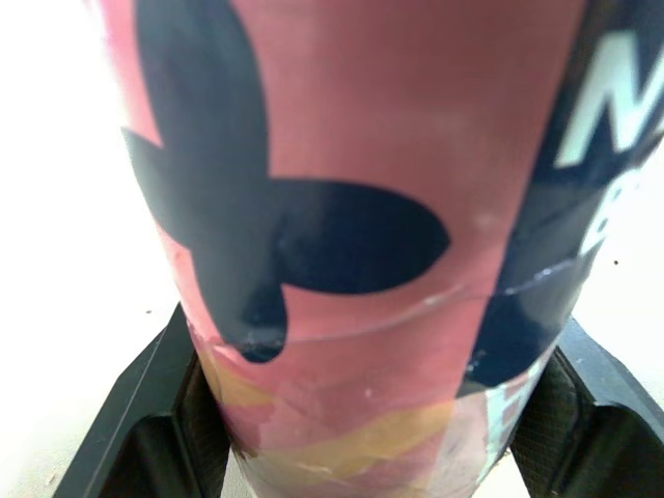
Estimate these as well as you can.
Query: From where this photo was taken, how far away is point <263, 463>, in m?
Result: ~0.06 meters
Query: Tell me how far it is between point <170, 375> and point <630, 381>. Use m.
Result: ~0.07 meters
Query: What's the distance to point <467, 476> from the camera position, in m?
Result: ~0.07 meters
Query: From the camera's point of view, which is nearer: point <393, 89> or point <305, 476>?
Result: point <393, 89>
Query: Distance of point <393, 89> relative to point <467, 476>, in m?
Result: ~0.06 meters
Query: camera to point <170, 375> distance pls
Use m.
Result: ~0.06 meters
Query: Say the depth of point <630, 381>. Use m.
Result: ~0.06 meters
